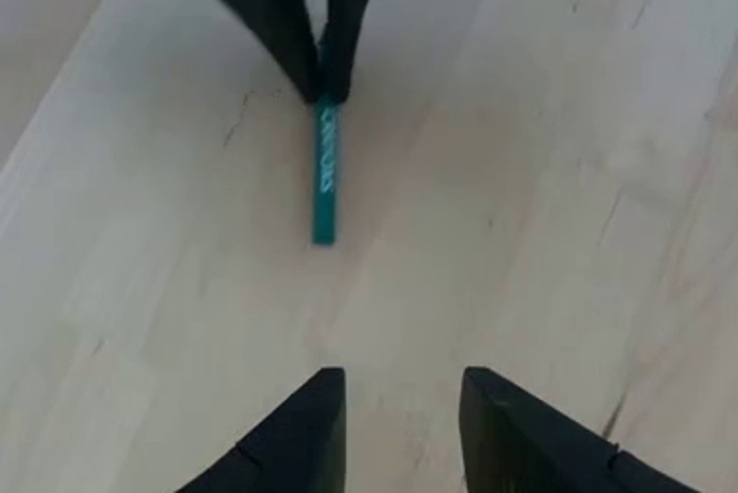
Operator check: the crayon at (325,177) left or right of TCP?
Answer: Left for the crayon at (325,177).
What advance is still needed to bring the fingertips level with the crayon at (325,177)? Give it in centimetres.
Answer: Something like 13.9 cm.
